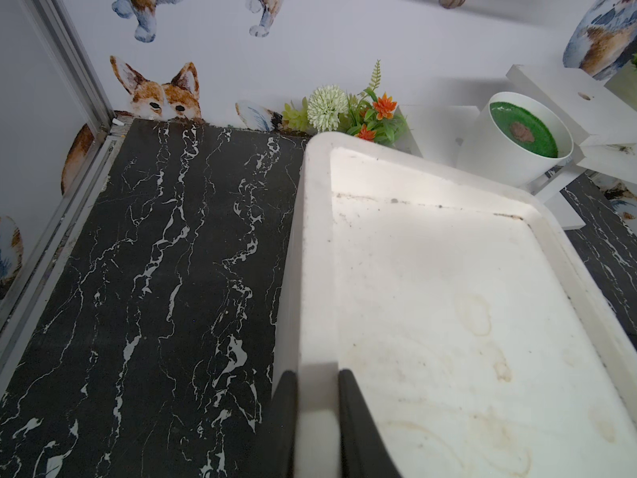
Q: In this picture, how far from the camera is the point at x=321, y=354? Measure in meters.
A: Around 0.096 meters.
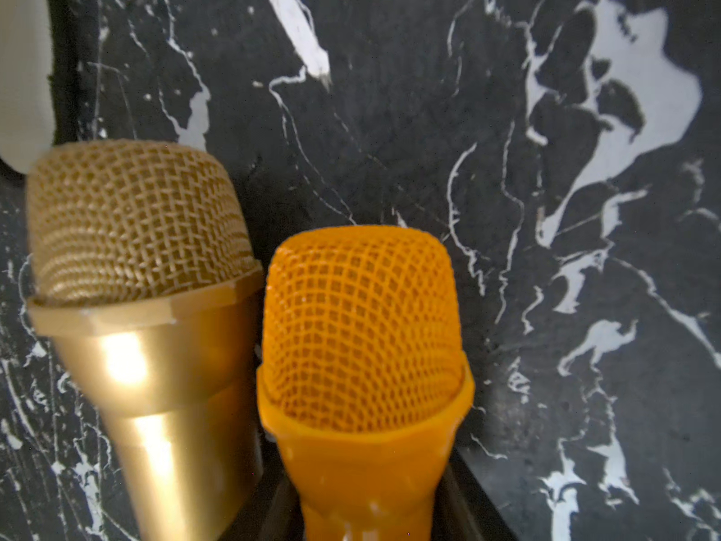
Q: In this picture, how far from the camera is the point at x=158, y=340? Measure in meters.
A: Around 0.062 meters.
